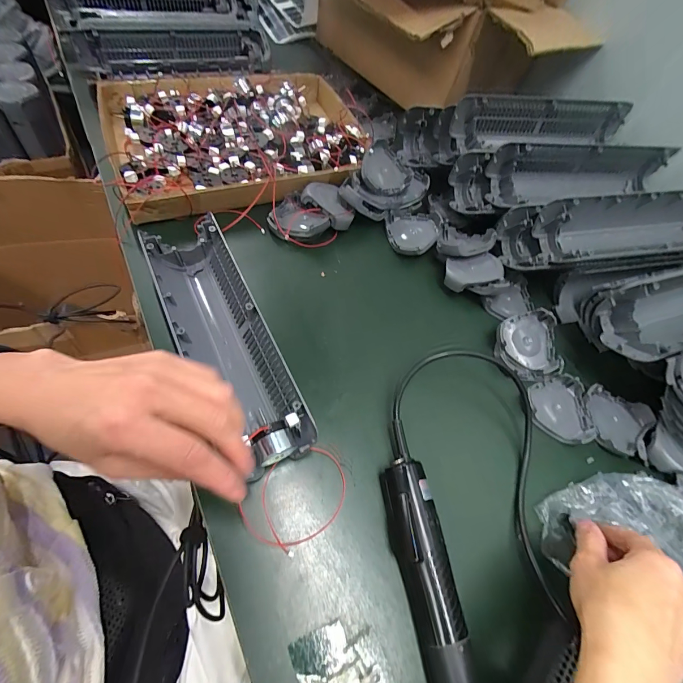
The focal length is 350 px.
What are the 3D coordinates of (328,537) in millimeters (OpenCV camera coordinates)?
(-12, 178, 322)

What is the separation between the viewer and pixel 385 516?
0.338 meters

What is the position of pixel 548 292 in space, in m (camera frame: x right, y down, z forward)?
(0.298, -0.071, 0.512)

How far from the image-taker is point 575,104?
1.765 feet

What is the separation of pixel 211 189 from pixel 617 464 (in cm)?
59.0

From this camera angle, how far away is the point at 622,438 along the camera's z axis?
41.8cm

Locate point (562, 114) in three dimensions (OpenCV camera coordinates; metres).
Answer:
(0.342, -0.352, 0.546)

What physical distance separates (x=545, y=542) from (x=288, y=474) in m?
0.260

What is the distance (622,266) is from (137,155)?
67.4 centimetres

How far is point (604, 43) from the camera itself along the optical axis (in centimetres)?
60.8

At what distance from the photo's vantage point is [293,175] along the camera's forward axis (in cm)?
49.8

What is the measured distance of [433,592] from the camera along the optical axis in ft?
0.938

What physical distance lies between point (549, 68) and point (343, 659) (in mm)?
917

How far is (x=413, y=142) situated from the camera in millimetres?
585

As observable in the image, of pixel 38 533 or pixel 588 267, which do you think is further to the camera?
pixel 588 267

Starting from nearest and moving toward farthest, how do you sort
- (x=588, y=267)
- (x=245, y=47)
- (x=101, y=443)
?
(x=101, y=443)
(x=588, y=267)
(x=245, y=47)

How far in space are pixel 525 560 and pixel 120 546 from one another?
0.383m

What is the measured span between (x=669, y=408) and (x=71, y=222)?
3.880ft

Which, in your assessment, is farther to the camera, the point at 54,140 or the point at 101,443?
the point at 54,140

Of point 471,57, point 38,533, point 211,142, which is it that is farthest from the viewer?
point 471,57

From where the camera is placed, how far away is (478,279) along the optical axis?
469 millimetres

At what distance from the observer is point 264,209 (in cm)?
52.0

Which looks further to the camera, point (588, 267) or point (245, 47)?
point (245, 47)
